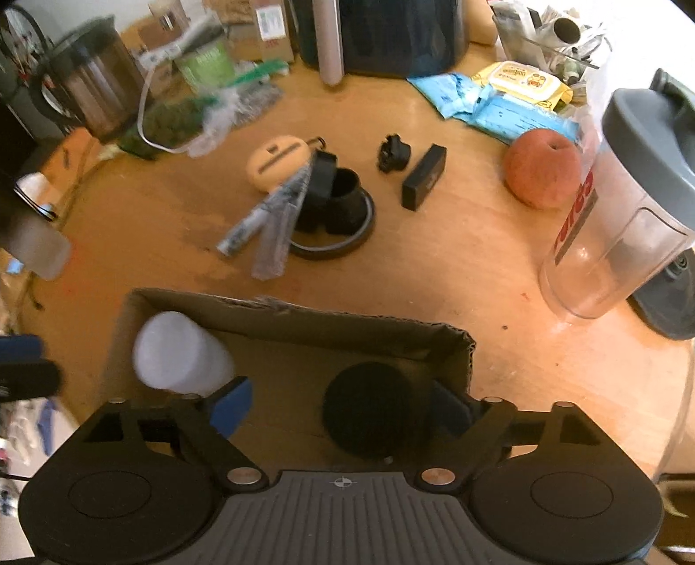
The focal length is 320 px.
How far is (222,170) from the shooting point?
0.37 m

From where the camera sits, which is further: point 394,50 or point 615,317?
point 394,50

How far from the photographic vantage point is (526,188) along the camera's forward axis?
262 mm

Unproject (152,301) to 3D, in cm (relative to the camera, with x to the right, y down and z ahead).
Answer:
(-14.4, 1.2, 21.5)

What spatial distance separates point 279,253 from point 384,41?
0.34 meters

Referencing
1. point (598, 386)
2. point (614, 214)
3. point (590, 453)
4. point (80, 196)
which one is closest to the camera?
point (590, 453)

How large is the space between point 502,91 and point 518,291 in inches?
9.92

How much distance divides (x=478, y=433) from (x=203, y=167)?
0.42 metres

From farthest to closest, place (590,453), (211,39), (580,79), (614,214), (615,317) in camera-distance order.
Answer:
(211,39) → (580,79) → (615,317) → (614,214) → (590,453)

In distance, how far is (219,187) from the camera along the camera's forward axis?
35.2 cm

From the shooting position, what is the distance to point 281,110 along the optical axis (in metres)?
0.41

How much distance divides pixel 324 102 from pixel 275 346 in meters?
0.34

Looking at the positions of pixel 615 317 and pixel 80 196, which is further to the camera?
pixel 80 196

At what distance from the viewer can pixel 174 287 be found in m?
0.30

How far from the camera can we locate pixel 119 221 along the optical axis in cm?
36.3

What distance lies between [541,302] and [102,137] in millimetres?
777

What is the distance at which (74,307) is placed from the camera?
0.31m

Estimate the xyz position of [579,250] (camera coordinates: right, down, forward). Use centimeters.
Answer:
(15.2, -2.3, 17.8)

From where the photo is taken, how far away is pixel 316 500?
0.05 meters

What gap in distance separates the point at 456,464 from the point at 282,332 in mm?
179

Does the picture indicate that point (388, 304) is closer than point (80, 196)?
Yes

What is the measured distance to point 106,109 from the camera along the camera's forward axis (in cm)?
45.3

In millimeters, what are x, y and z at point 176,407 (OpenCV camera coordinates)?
(-51, 36, 84)
